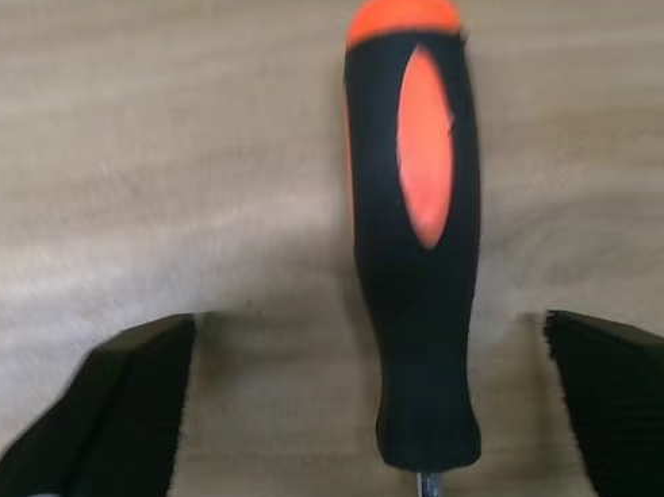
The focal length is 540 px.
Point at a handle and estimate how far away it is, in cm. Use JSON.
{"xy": [418, 224], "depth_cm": 9.2}
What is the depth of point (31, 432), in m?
0.07
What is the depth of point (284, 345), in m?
0.11
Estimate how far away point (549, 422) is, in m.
0.11
